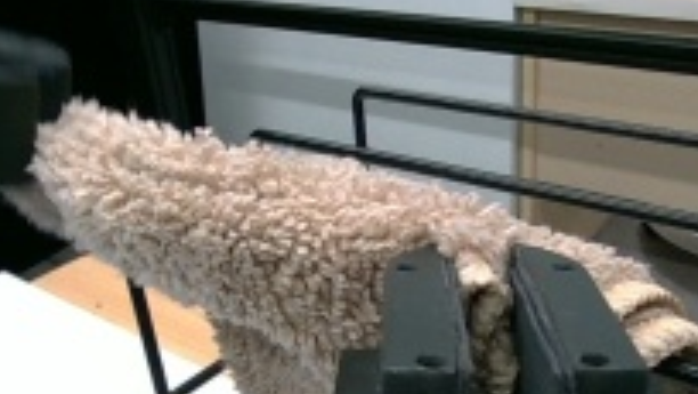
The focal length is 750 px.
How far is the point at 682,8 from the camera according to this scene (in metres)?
1.19

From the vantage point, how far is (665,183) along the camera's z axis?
1.38 m

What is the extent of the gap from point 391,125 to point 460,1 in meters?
0.36

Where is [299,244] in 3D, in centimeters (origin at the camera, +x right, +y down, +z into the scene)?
(-0.8, 0.8, 12.2)

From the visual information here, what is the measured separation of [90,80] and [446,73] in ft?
2.55

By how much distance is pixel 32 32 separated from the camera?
159.0 centimetres

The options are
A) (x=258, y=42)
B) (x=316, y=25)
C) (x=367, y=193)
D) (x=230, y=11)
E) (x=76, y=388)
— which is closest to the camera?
(x=367, y=193)

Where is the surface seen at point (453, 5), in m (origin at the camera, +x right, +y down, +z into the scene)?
(0.207, -0.371, 1.470)

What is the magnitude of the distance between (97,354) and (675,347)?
1.868ft

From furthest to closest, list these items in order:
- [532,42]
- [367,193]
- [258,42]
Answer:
[258,42] > [532,42] > [367,193]

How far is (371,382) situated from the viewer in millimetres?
84

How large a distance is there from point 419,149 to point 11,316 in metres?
1.16

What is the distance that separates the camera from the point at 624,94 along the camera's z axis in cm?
136.1

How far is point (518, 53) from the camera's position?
3.597 feet

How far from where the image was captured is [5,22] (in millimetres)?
1540

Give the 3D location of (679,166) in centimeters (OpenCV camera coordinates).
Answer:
(61.7, -5.8, 134.7)

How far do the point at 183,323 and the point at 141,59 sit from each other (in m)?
1.12

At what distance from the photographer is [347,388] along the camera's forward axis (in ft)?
0.27

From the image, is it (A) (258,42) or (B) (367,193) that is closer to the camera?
(B) (367,193)

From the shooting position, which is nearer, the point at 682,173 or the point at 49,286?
the point at 49,286

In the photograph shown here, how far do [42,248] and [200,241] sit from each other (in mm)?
1921

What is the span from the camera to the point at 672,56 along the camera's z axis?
94.0 centimetres

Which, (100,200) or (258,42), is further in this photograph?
(258,42)
